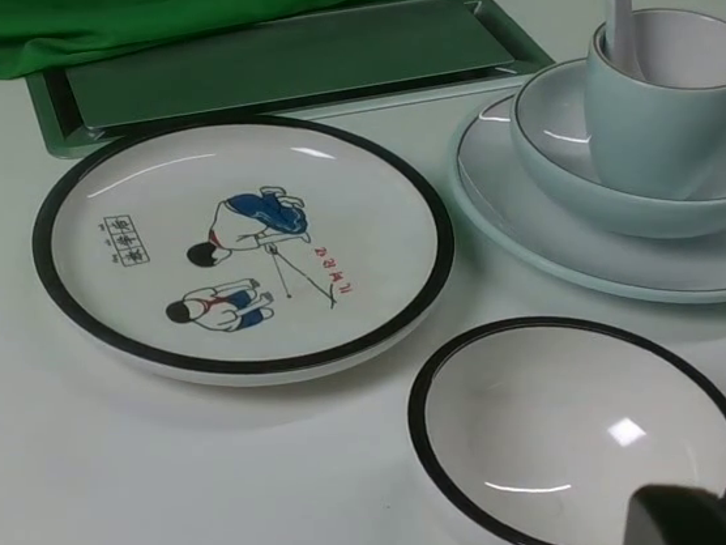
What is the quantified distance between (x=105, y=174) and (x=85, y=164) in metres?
0.012

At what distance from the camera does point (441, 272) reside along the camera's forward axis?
534 mm

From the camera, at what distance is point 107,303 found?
525 millimetres

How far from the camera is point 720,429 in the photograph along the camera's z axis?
1.416 ft

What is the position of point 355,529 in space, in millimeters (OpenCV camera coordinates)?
(-3, 97, 447)

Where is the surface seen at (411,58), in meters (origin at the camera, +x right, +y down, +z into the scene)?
(0.030, -0.132, 0.734)

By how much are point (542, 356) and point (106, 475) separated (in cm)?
17.7

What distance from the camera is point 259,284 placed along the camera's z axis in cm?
54.2

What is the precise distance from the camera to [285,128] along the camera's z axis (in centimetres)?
60.8

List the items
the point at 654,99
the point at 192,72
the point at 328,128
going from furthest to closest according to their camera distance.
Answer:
1. the point at 192,72
2. the point at 328,128
3. the point at 654,99

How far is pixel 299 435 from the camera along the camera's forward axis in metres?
0.483

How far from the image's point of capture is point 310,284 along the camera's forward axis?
54.4cm

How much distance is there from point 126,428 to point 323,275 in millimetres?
122

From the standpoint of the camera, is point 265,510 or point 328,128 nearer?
point 265,510

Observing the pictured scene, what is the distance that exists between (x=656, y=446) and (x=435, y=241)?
0.491 feet

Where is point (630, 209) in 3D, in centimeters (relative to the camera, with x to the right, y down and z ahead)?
(12.2, -2.9, 55.6)

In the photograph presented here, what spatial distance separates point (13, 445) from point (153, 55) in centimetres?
32.5

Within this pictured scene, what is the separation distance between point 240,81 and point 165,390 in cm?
26.1

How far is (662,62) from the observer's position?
0.568 meters

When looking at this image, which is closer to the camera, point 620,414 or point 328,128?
point 620,414

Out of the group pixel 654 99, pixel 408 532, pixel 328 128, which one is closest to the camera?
pixel 408 532

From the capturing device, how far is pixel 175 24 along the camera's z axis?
71.4 cm
